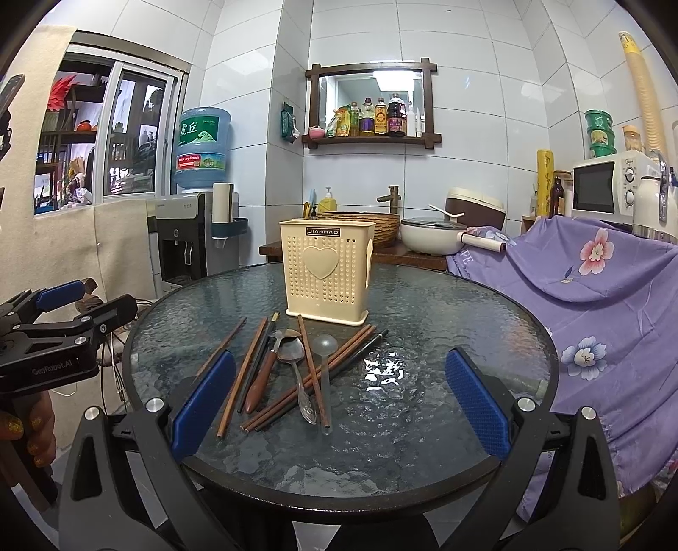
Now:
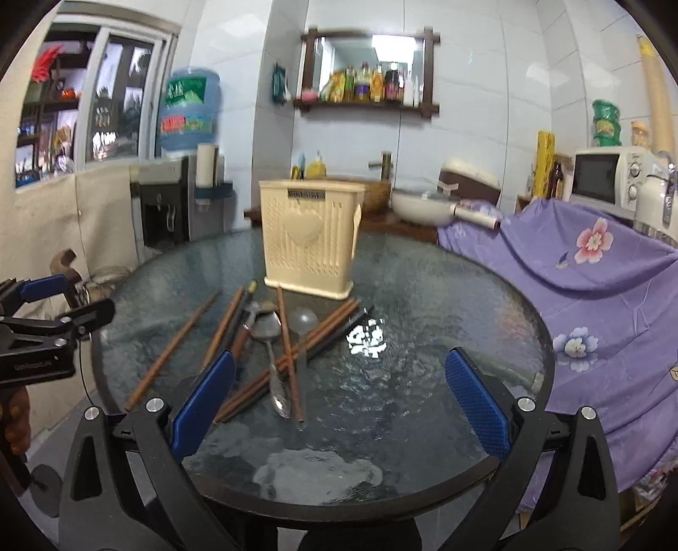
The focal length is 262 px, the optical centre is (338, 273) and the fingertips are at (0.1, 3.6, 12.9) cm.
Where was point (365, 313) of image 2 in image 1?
[380, 336]
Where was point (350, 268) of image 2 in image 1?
[364, 297]
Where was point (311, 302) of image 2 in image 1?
[330, 329]
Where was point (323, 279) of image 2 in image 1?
[341, 307]
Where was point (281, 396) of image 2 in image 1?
[309, 407]
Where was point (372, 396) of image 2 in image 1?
[389, 406]
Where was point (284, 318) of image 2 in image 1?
[306, 343]
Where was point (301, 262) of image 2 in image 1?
[319, 293]
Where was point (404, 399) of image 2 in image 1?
[418, 407]
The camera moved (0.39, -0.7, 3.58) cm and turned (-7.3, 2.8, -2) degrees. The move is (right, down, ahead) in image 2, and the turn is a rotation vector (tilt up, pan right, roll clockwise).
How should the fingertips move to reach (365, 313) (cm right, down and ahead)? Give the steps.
Match in image 1: (380, 336)
Lens distortion: too large to triangulate
Depth: about 34.7 cm
Right of the camera = (x - centre x) * depth / focal length = (365 - 338) * 34.7 / 262 = 3.6 cm
Down from the camera = (y - centre y) * depth / focal length = (313 - 273) * 34.7 / 262 = 5.3 cm
From the fingertips = (right, down, depth) - fingertips = (3.6, 5.3, 34.7) - (0.1, 3.6, 12.9) = (3.5, 1.7, 21.8) cm
Between the fingers? no
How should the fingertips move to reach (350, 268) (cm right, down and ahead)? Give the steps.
Match in image 1: (364, 297)
Lens distortion: small
Without the rotation = (364, 297) rotated by (7.3, -2.8, 2) degrees = (351, 264)
Parallax in y = 264 - 268 = -4 px, too small to triangulate
Depth: about 38.6 cm
Right of the camera: about 1.8 cm
Down from the camera: about -0.9 cm
From the fingertips = (right, down, depth) - fingertips = (1.8, -0.9, 38.6) - (0.1, 3.6, 12.9) = (1.7, -4.5, 25.7) cm
Between the fingers? no
